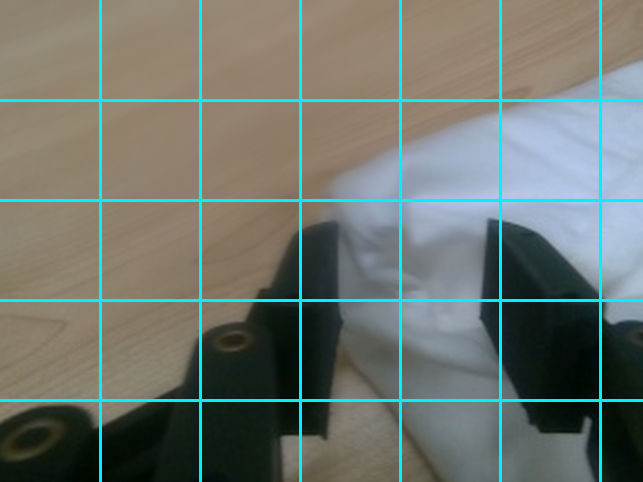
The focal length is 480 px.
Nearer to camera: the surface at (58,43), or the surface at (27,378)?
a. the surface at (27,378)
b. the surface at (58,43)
a.
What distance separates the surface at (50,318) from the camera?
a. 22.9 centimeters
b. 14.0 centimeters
b.
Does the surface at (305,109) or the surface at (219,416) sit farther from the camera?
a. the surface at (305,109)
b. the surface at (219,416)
a.
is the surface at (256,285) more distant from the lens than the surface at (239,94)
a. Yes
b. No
b.
